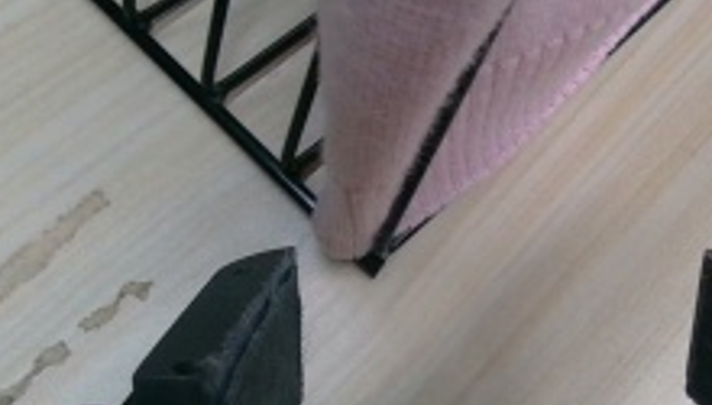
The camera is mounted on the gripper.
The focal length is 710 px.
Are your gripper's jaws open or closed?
Open
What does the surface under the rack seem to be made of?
Wood or wood-effect laminate
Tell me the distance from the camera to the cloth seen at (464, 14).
9.4 centimeters
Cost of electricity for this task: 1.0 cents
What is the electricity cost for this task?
1.0 cents
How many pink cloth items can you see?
There is one pink cloth item.
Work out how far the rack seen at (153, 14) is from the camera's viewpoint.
20.8 centimeters
